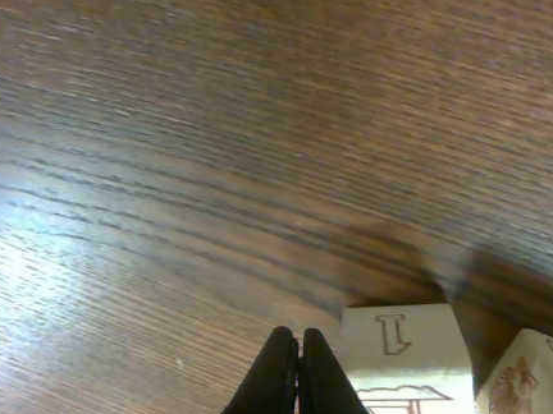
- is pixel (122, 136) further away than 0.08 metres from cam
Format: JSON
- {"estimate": true}
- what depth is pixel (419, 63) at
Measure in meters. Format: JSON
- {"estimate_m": 0.105}
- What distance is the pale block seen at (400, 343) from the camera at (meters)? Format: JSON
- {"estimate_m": 0.108}
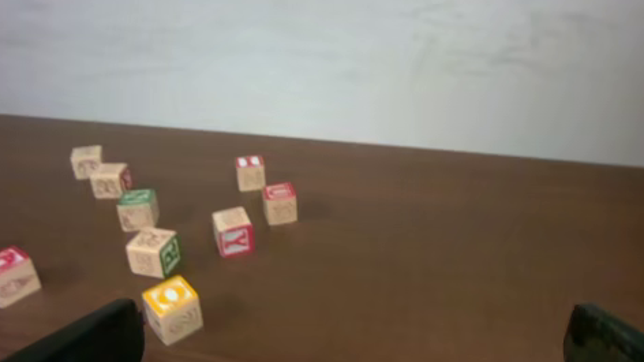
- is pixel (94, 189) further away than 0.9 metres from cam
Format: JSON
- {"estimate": false}
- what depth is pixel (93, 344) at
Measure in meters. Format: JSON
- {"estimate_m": 0.082}
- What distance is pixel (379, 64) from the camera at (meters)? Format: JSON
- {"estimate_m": 0.584}
